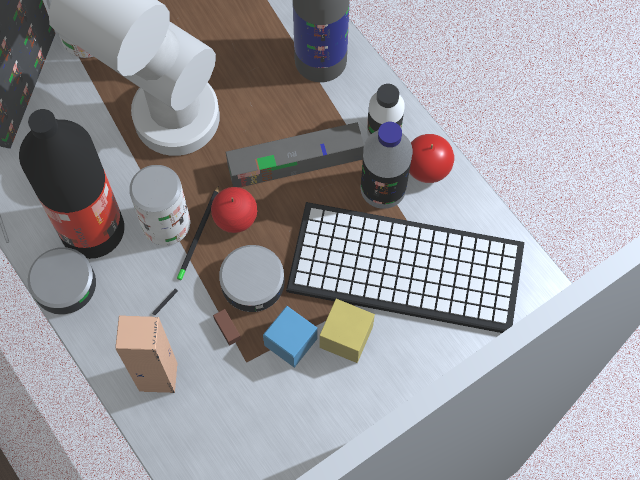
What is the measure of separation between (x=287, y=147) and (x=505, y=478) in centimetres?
103.1

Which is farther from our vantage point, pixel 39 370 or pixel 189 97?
pixel 39 370

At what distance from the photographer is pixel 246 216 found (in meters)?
1.529

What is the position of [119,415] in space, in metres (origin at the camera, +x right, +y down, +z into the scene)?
(-0.257, 0.225, 1.475)

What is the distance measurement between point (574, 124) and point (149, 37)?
1.569m

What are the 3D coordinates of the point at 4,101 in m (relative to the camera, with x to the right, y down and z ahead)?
(-0.426, -0.187, 1.558)

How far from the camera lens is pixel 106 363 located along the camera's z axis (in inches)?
59.10

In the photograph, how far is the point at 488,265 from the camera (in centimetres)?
153.7

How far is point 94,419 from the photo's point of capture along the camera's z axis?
2.402 m

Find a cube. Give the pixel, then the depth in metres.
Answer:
(290, 336), 1.463 metres

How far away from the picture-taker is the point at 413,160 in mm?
1556

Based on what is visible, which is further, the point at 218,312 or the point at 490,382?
the point at 218,312

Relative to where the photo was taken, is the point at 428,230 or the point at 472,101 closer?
the point at 428,230

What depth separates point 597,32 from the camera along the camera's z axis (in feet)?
9.054

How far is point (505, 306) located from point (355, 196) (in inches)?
10.09

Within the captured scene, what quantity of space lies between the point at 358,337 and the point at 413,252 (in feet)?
0.516

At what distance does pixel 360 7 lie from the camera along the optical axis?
2785mm

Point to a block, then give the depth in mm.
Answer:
(227, 327), 1501 mm

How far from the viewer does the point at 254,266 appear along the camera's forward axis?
1.515 metres
